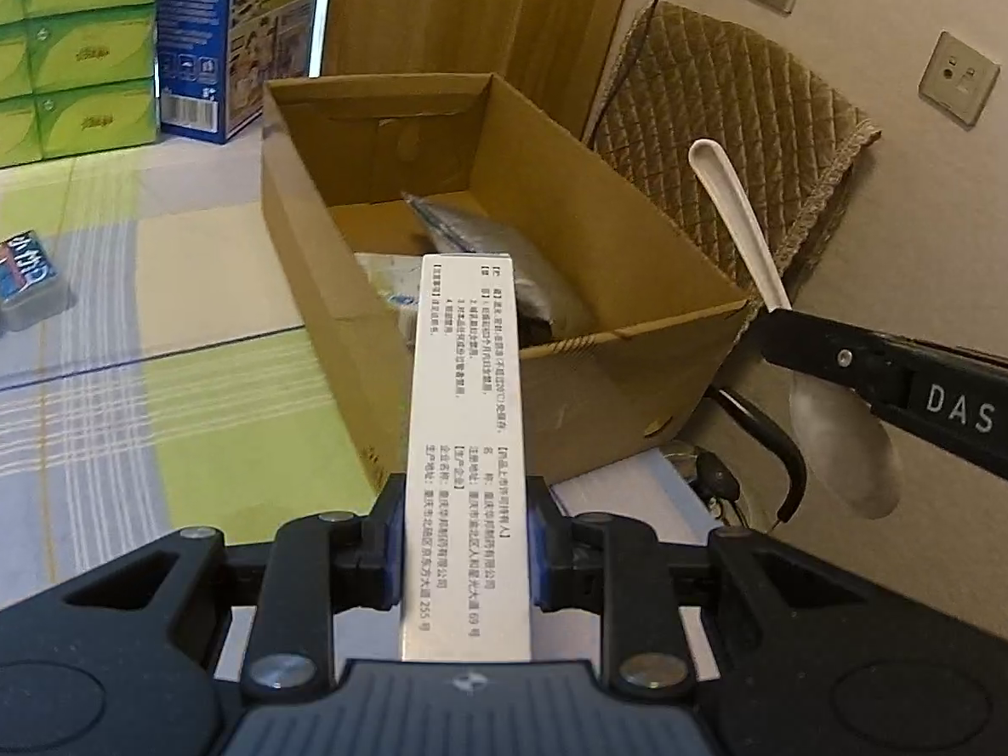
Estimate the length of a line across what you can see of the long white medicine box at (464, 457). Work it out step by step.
Actual size ≈ 2.5 cm
Opposite edges: (407, 457), (524, 457)
Apparent size = 524 - 407 = 117 px
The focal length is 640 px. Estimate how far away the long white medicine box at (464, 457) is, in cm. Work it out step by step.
Depth = focal length * actual size / apparent size = 640 * 2.5 / 117 = 13.7 cm
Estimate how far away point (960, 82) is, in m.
0.517
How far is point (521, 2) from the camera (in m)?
0.848
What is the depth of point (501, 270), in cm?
17.1
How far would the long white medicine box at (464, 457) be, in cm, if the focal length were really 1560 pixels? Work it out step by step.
Depth = focal length * actual size / apparent size = 1560 * 2.5 / 117 = 33.3 cm
